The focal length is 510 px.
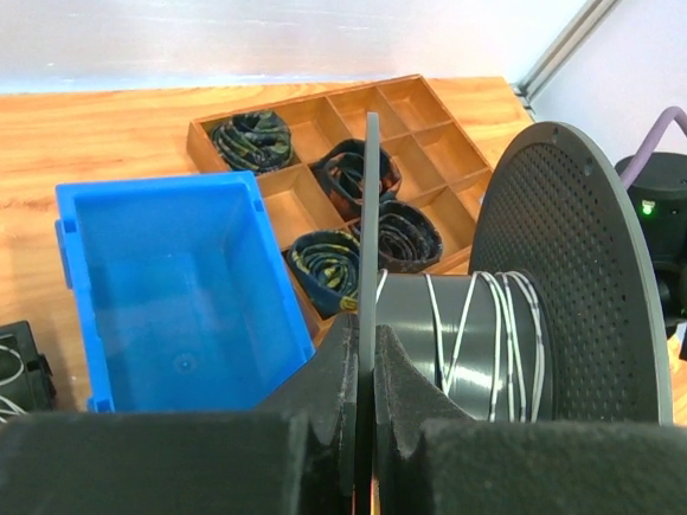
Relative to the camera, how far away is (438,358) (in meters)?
0.158

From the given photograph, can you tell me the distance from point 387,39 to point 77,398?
1.886 ft

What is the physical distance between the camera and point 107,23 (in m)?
0.527

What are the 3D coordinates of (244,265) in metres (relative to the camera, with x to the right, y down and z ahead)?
(-0.090, 0.008, 0.477)

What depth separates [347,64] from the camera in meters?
0.719

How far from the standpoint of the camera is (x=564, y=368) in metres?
0.144

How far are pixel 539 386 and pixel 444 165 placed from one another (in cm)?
58.8

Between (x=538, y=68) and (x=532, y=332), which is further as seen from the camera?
(x=538, y=68)

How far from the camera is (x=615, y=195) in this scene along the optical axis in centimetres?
12.6

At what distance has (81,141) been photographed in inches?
21.22

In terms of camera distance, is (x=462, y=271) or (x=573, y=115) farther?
(x=573, y=115)

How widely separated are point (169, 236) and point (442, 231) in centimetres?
33.4

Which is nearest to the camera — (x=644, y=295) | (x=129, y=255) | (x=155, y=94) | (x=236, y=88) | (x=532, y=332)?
(x=644, y=295)

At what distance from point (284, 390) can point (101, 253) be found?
424 millimetres

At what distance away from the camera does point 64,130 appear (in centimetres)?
53.8

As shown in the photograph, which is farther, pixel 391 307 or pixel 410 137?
pixel 410 137

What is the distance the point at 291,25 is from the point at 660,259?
49.1 centimetres

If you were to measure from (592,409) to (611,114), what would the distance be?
2.741ft

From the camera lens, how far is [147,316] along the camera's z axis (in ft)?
1.547

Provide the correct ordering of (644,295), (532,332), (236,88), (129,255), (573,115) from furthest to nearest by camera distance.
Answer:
(573,115)
(236,88)
(129,255)
(532,332)
(644,295)

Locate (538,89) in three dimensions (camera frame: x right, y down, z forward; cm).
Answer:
(35.8, -30.9, 92.4)

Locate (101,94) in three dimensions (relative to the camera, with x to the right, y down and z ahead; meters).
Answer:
(-0.266, -0.180, 0.577)

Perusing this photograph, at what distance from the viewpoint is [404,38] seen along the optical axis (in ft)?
2.360
